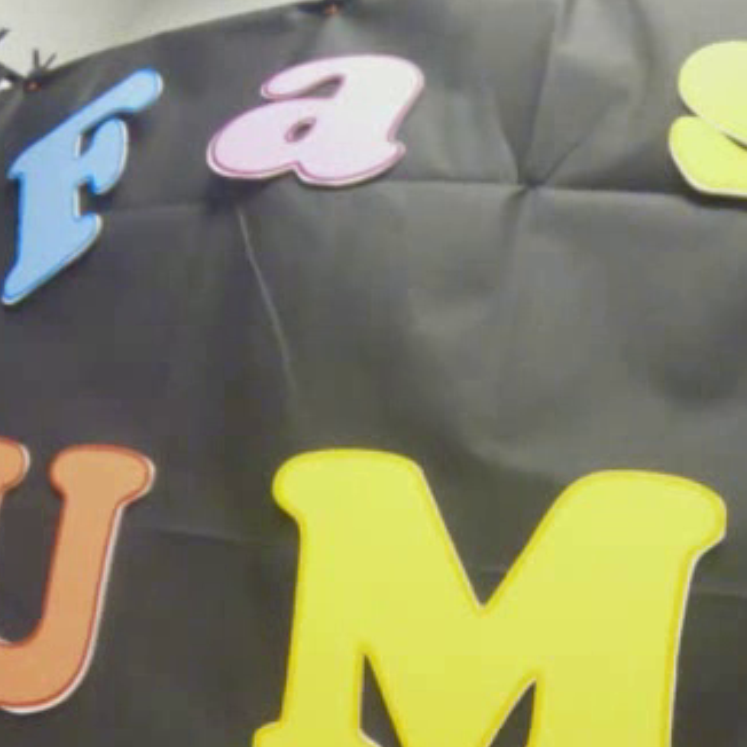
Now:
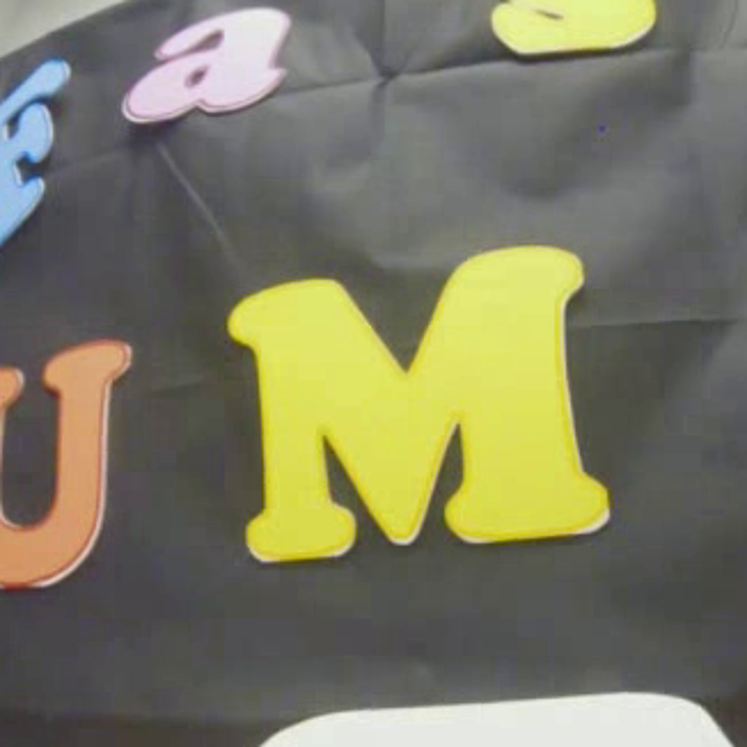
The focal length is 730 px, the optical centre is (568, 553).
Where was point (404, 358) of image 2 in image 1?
[483, 586]
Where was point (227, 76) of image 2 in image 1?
[336, 139]
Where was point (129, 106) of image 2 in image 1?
[216, 150]
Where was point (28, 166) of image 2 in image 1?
[90, 195]
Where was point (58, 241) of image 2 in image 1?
[102, 301]
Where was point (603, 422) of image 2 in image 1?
[706, 712]
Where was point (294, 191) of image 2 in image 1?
[387, 319]
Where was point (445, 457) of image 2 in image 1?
[510, 717]
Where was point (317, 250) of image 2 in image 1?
[400, 409]
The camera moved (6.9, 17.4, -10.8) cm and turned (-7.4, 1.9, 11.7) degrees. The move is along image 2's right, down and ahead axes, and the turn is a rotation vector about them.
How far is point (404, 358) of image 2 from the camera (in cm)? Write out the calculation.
Same point in image 1: (483, 586)
Lens distortion: too large to triangulate
Depth by eye ≈ 64.6 cm
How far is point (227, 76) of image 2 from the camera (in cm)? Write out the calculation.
Same point in image 1: (336, 139)
Lens distortion: too large to triangulate
Depth by eye ≈ 63.6 cm
